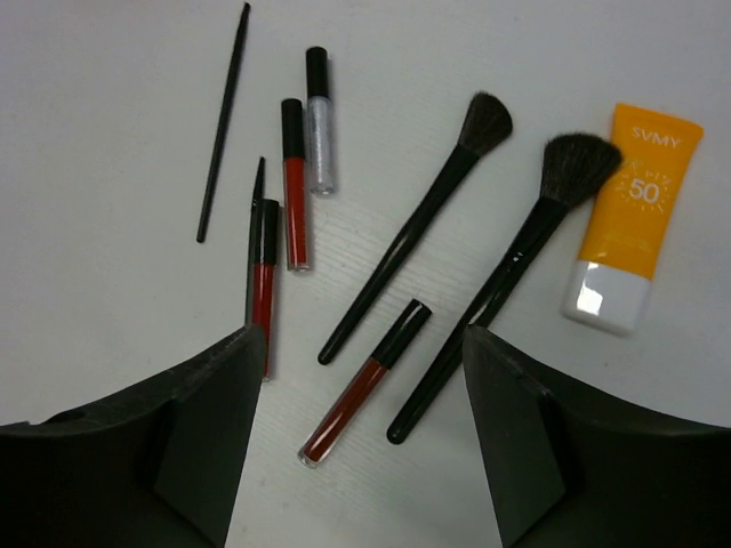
The distance between the lens and the brushes at [411, 228] is 0.244 m.
The point at [553, 275] lies at roughly 0.235 m from the camera.
The depth at the point at [130, 204] is 0.285 m.
The direct distance between the brushes at [411, 228] and the point at [553, 275] works out to 0.078 m.
The z-distance from the camera to the point at [467, 69] is 0.262 m.
The distance between the lens and the point at [267, 371] is 0.248 m.
The camera is separated from the point at [263, 490] by 0.243 m.
The distance from the camera to the point at [272, 512] comes out to 0.240 m.
